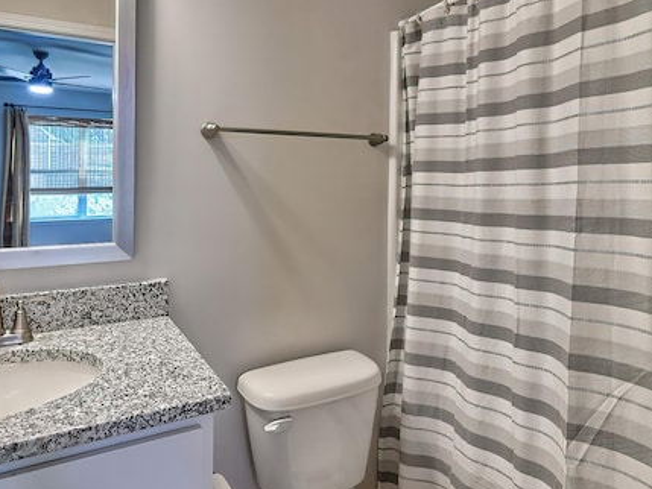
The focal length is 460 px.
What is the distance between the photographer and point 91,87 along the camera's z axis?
47.4 inches

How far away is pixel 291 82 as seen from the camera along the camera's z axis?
1.48 m

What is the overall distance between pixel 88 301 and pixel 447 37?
132 cm

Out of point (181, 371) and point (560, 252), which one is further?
point (560, 252)

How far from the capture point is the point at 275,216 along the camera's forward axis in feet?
4.93

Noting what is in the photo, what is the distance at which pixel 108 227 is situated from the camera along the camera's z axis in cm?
125

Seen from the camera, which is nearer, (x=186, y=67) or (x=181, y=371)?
(x=181, y=371)

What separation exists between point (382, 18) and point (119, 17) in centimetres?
89

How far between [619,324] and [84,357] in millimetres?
1205

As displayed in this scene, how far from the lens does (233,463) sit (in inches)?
59.1

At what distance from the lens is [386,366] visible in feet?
5.78

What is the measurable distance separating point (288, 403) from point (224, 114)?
2.85 ft

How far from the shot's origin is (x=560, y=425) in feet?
3.86

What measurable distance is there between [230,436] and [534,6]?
1509 millimetres

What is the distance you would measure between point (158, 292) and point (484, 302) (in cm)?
94

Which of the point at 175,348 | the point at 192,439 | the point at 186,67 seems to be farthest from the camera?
the point at 186,67

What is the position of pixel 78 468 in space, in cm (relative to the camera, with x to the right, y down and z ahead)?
(-40, 36, 77)

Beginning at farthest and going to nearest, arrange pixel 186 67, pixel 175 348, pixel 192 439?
pixel 186 67, pixel 175 348, pixel 192 439

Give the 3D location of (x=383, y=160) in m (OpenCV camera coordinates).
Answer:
(0.21, -0.31, 1.71)

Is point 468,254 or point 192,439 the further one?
point 468,254

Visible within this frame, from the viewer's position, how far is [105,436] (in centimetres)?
76

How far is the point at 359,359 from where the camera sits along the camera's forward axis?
5.15 feet

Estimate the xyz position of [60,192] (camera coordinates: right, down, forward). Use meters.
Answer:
(-0.70, -0.14, 1.21)
